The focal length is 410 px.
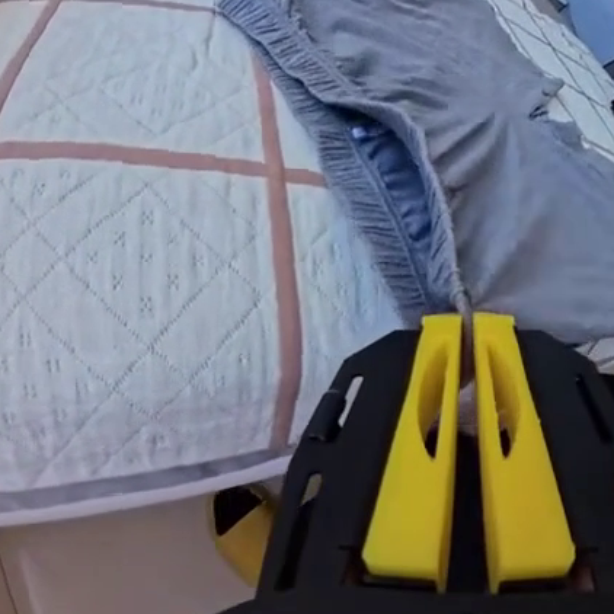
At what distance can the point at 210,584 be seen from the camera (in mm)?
634

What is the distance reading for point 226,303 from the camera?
0.220 m

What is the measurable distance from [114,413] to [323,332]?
122 mm

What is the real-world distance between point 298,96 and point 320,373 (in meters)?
0.199

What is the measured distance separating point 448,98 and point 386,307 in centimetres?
24.8

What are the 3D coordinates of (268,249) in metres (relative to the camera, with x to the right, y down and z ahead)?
(-0.022, -0.032, 0.235)

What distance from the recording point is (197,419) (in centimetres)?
22.0

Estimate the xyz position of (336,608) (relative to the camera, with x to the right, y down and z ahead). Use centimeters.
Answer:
(0.1, 4.3, 5.0)

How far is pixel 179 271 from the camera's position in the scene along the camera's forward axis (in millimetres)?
215

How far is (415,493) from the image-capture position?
6.9 centimetres

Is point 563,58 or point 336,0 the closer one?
point 336,0

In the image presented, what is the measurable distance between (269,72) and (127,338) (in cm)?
22.3

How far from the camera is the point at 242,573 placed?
630mm

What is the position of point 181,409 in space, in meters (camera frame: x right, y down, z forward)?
(-0.068, 0.052, 0.213)

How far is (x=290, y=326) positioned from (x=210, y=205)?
0.267ft

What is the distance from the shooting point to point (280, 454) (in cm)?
28.2

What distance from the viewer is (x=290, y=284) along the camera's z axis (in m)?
0.234

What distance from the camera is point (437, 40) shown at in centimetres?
43.2

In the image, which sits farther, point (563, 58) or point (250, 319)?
point (563, 58)

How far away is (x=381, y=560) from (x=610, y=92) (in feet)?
4.095

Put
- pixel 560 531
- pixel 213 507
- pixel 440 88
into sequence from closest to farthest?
pixel 560 531, pixel 440 88, pixel 213 507

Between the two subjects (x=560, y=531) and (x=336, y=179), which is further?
(x=336, y=179)

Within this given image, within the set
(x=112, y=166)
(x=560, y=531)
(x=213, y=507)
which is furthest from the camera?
(x=213, y=507)
